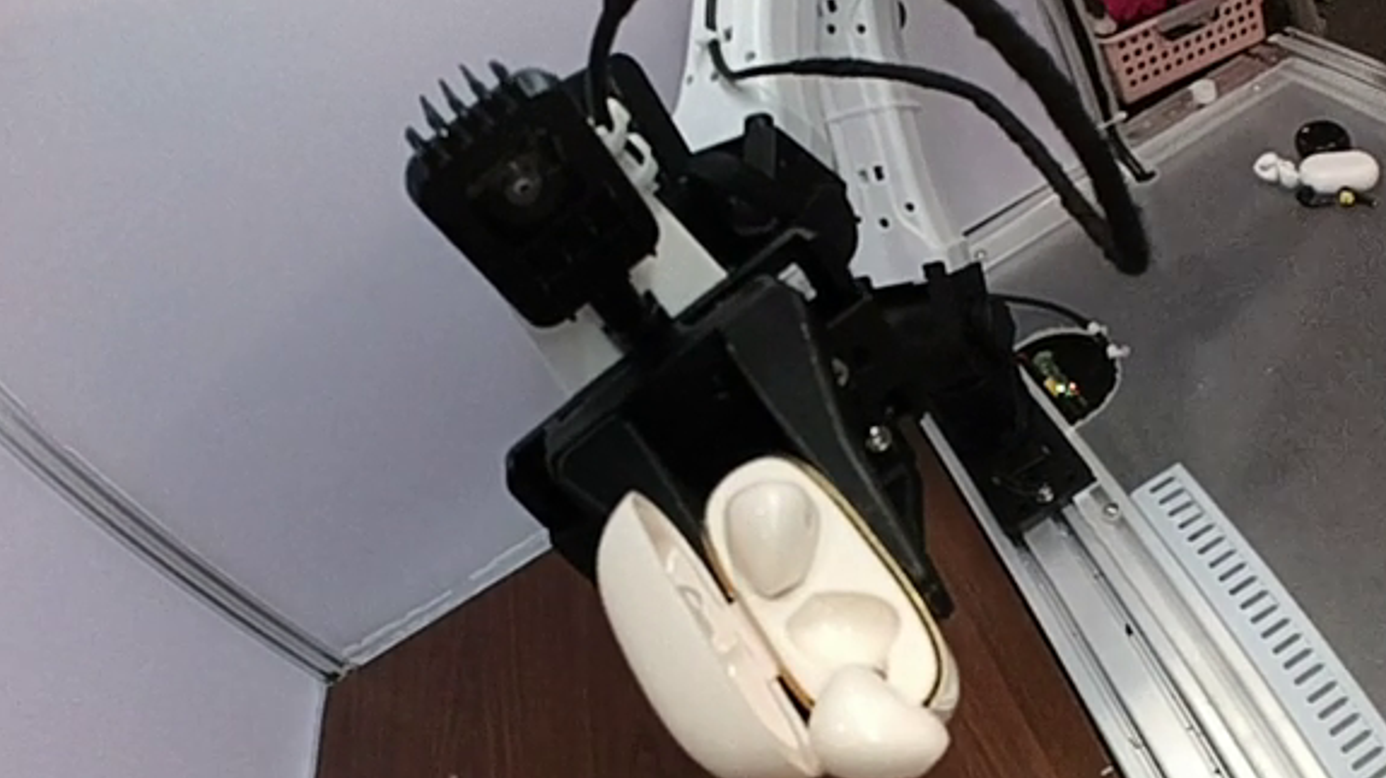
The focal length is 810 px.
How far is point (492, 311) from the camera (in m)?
0.66
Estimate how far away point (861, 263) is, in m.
0.47
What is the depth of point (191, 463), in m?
0.68
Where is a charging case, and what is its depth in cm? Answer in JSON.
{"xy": [784, 651], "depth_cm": 11.7}
